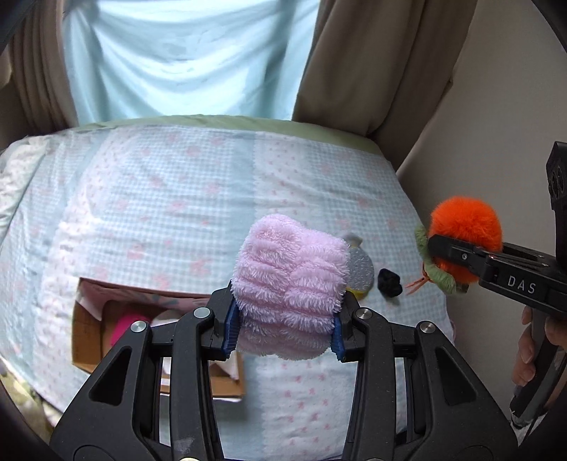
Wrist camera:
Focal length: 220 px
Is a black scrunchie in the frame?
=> Yes
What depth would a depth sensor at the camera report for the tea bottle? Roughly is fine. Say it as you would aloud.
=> Not in the image
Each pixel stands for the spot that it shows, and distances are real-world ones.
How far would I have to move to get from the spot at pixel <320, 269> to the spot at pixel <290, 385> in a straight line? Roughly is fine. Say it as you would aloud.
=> Three hundred seventy-four millimetres
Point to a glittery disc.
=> <361, 271>
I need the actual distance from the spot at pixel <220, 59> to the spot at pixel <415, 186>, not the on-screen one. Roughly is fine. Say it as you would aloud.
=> Nine hundred seventy-eight millimetres
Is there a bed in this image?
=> Yes
